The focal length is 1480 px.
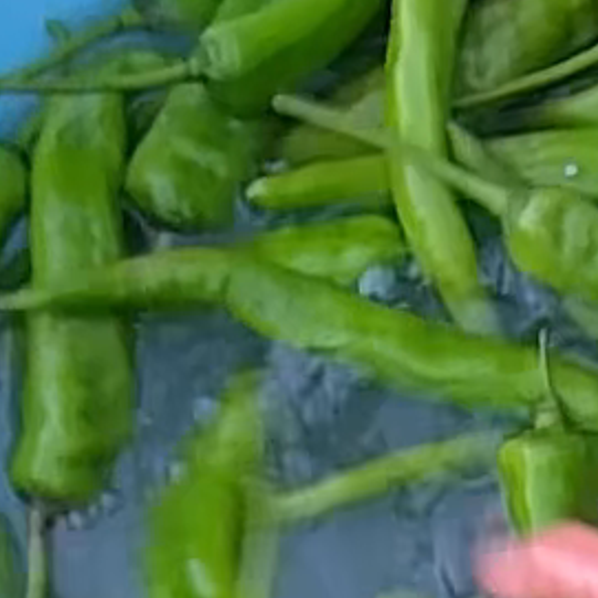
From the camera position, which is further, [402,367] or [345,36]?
[345,36]

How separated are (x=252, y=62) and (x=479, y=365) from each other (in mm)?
116

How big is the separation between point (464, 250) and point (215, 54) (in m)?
0.10

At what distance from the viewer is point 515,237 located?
42.6 centimetres

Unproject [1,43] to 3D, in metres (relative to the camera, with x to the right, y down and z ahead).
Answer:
(-0.091, -0.078, 0.476)

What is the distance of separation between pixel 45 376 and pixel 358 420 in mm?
91

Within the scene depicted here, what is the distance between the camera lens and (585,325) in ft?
1.38

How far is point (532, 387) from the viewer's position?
0.41m

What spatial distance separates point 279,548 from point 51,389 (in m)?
0.08

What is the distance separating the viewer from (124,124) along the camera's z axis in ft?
1.55

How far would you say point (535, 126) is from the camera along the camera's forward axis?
1.519ft

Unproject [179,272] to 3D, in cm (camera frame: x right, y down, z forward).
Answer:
(-3.4, -0.7, 43.1)

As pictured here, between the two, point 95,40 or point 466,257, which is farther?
point 95,40

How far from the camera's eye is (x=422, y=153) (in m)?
0.44

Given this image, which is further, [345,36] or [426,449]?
[345,36]

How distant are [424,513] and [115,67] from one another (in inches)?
6.95

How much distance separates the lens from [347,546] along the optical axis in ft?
1.36

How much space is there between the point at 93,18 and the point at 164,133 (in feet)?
0.18

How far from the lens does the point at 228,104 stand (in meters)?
0.46

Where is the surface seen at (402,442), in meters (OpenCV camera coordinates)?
(0.029, 0.040, 0.417)

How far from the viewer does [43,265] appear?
1.463 feet
